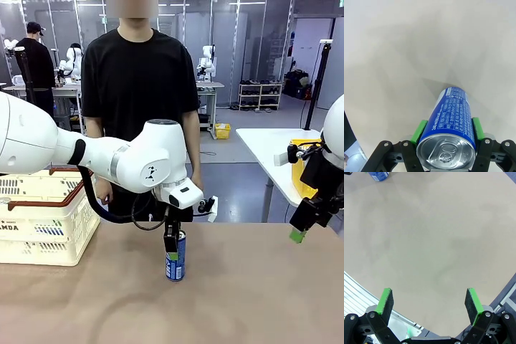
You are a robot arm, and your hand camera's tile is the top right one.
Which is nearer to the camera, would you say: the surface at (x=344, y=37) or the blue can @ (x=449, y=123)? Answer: the blue can @ (x=449, y=123)
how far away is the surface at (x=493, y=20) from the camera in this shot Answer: 17.2 cm
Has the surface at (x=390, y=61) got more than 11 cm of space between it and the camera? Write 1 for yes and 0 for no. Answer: 1
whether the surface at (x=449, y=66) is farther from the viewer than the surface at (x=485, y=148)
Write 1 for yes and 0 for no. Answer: 1
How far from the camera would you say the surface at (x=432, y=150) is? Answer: 9.6 cm
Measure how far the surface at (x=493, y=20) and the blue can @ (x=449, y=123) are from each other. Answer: 17.5 cm
